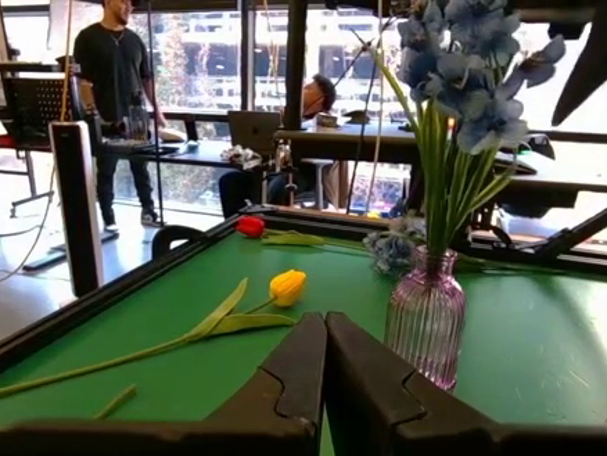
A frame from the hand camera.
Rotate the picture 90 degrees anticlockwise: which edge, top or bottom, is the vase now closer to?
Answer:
top
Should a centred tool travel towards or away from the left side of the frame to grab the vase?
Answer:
away from
